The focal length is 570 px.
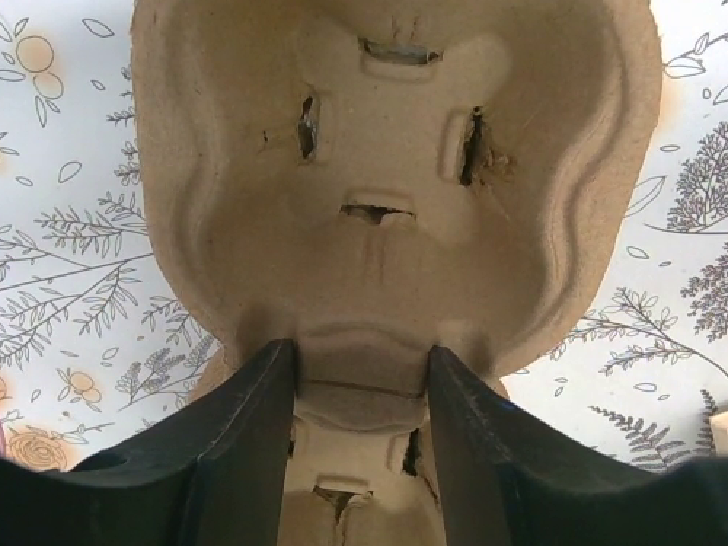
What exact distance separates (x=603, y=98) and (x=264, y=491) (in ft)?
0.326

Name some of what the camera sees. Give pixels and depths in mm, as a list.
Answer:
- brown pulp cup carrier (393, 152): 161 mm

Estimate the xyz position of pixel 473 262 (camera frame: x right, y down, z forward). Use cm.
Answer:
(3.0, -0.3, 15.7)

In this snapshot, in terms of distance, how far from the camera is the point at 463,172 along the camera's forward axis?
0.541ft

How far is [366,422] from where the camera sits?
0.148 meters

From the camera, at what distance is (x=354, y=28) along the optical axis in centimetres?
14.2

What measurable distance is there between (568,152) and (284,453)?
0.289 ft

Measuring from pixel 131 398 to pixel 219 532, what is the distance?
194 millimetres

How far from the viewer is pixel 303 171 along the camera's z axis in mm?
164

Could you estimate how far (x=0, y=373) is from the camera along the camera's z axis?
24.4cm

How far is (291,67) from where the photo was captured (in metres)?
0.148

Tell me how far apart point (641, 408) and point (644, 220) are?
0.267 ft

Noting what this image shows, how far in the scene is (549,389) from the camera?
228 mm

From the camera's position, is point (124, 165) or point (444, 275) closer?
point (444, 275)

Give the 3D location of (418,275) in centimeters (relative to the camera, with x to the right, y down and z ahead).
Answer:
(1.5, 0.1, 15.5)

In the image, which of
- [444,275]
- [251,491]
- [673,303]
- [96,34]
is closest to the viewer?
[251,491]

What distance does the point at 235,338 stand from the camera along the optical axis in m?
0.143

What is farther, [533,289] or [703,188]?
[703,188]
